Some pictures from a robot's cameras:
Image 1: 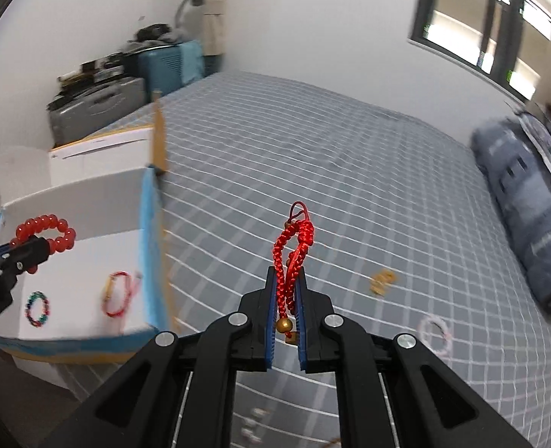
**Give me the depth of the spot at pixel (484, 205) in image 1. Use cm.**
57.8

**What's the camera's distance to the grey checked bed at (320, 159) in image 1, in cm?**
61.2

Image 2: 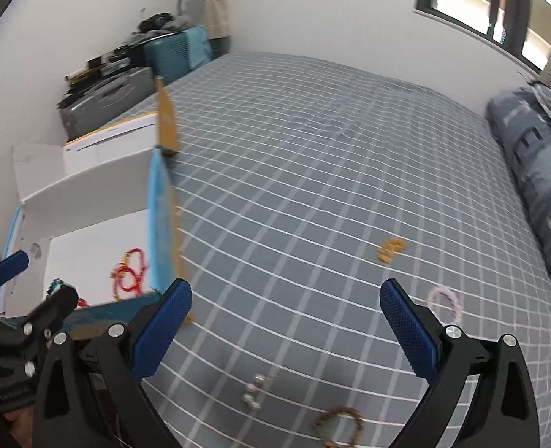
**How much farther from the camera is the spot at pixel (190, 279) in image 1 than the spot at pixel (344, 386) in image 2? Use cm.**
9.3

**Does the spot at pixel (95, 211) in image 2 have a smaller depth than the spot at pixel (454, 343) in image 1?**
No.

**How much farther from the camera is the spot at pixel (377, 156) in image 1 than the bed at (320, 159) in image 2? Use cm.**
17.9

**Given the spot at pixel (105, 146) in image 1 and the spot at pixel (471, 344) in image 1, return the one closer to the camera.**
spot at pixel (471, 344) in image 1

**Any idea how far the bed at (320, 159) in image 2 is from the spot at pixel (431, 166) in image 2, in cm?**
32.0

